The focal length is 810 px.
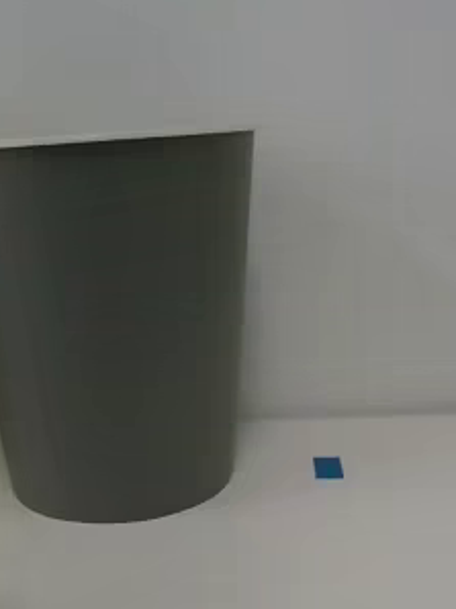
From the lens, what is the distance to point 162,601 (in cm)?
39.8

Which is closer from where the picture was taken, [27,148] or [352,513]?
[27,148]

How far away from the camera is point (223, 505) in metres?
0.51

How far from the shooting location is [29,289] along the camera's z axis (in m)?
0.45

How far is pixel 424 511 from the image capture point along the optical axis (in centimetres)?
49.3

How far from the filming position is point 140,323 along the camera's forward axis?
1.505ft

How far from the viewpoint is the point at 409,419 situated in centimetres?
65.4

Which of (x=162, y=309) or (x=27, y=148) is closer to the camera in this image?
(x=27, y=148)

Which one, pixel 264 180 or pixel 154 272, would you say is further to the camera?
pixel 264 180

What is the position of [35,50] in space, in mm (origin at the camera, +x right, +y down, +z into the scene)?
(-137, -179, 591)

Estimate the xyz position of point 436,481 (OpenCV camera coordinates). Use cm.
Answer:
(13.9, 11.9, 53.8)

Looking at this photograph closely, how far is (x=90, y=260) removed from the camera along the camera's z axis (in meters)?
0.44

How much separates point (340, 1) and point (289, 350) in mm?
252

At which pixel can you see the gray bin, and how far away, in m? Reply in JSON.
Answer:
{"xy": [107, 321], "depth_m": 0.453}

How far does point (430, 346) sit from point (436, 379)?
0.095ft

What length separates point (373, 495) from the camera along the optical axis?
518 mm

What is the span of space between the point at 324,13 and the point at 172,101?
0.12 m

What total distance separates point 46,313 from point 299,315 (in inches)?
9.93
